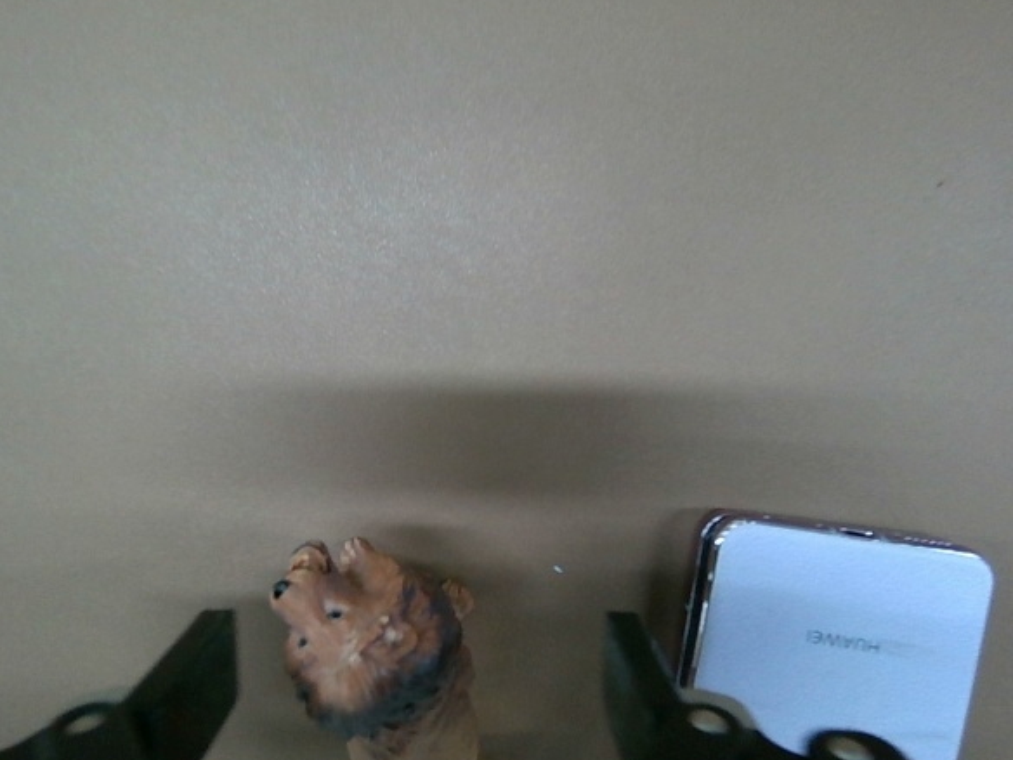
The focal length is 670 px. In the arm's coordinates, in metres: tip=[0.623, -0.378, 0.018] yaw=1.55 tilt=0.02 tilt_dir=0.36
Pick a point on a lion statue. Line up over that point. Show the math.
Lion statue: at (379, 665)
Going straight down, the gripper lands at: (421, 631)
Offset right in the picture ≈ -0.005 m
Offset up in the picture ≈ 0.013 m (measured parallel to the ground, though from here the point appears below the landing spot)
Picture right, in the arm's axes = (cos(yaw), sin(yaw)) = (cos(1.55), sin(1.55)) = (0.021, 1.000)
Picture up, in the arm's axes = (-sin(yaw), cos(yaw)) = (-1.000, 0.021)
Move = offset right × picture right + offset up × picture up = -0.005 × (0.021, 1.000) + 0.013 × (-1.000, 0.021) = (-0.013, -0.005) m
Goal = tip + move = (0.623, -0.378) + (-0.013, -0.005) = (0.610, -0.383) m
Distance to move = √((-0.013)² + (-0.005)²) = 0.014 m
Lined up to begin with (within 0.02 m)? 0.014 < 0.02, so yes
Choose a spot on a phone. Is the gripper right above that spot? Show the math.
Phone: at (830, 625)
Going straight down, the gripper lands at: (421, 631)
Offset right in the picture ≈ 0.113 m
Offset up in the picture ≈ -0.012 m
Picture right, in the arm's axes = (cos(yaw), sin(yaw)) = (cos(1.55), sin(1.55)) = (0.021, 1.000)
Picture up, in the arm's axes = (-sin(yaw), cos(yaw)) = (-1.000, 0.021)
Move = offset right × picture right + offset up × picture up = 0.113 × (0.021, 1.000) + (-0.012) × (-1.000, 0.021) = (0.014, 0.113) m
Goal = tip + move = (0.623, -0.378) + (0.014, 0.113) = (0.637, -0.265) m
Distance to move = √(0.014² + 0.113²) = 0.114 m
Lined up (within 0.02 m)? 0.114 ≥ 0.02, so no
